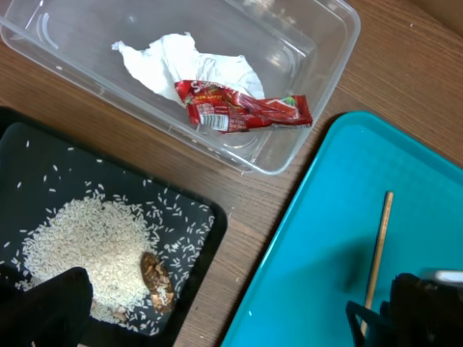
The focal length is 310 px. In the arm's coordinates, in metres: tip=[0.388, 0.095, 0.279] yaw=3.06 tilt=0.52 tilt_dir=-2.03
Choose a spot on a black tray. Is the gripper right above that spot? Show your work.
Black tray: at (0, 130)
Spot straight below the gripper: (191, 207)
Error right in the image ≈ -0.203 m
Error up in the image ≈ 0.082 m
Image right, in the arm's axes = (cos(yaw), sin(yaw)) = (cos(3.06), sin(3.06)) = (-0.997, 0.082)
Image up, in the arm's axes = (-sin(yaw), cos(yaw)) = (-0.082, -0.997)
Move = error right × image right + error up × image up = -0.203 × (-0.997, 0.082) + 0.082 × (-0.082, -0.997) = (0.196, -0.098) m
New position = tip + move = (0.388, 0.095) + (0.196, -0.098) = (0.584, -0.003) m
Distance to move = √(0.196² + (-0.098)²) = 0.219 m
Lined up (within 0.02 m)? 0.219 ≥ 0.02, so no
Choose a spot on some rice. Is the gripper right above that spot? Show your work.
Rice: at (94, 237)
Spot straight below the gripper: (191, 207)
Error right in the image ≈ -0.108 m
Error up in the image ≈ -0.034 m
Image right, in the arm's axes = (cos(yaw), sin(yaw)) = (cos(3.06), sin(3.06)) = (-0.997, 0.082)
Image up, in the arm's axes = (-sin(yaw), cos(yaw)) = (-0.082, -0.997)
Move = error right × image right + error up × image up = -0.108 × (-0.997, 0.082) + (-0.034) × (-0.082, -0.997) = (0.110, 0.025) m
New position = tip + move = (0.388, 0.095) + (0.110, 0.025) = (0.498, 0.120) m
Distance to move = √(0.110² + 0.025²) = 0.113 m
Lined up (within 0.02 m)? 0.113 ≥ 0.02, so no
